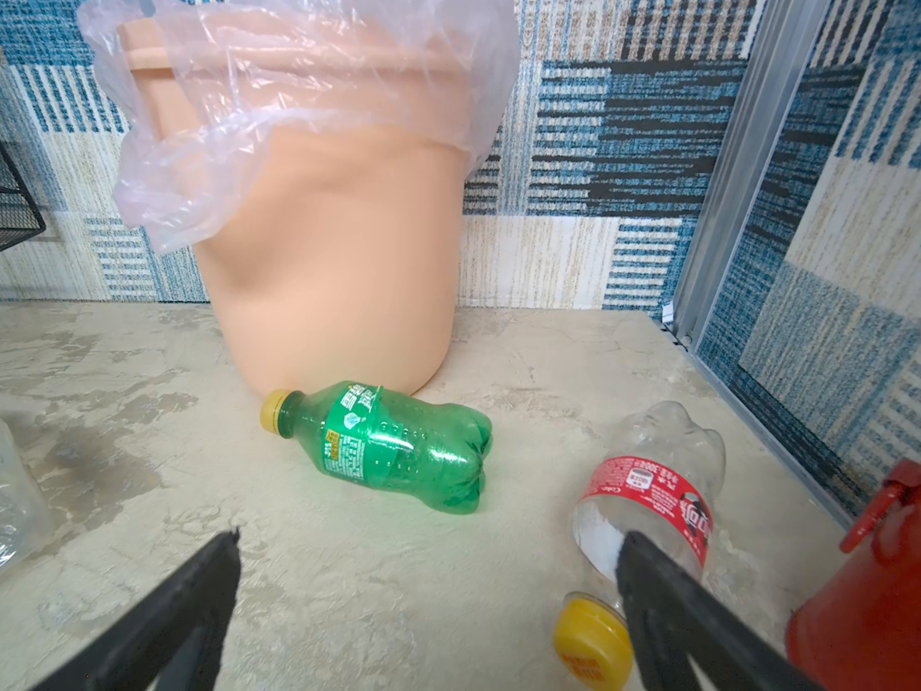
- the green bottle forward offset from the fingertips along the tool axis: 12.1 centimeters
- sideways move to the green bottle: 3.0 centimeters left
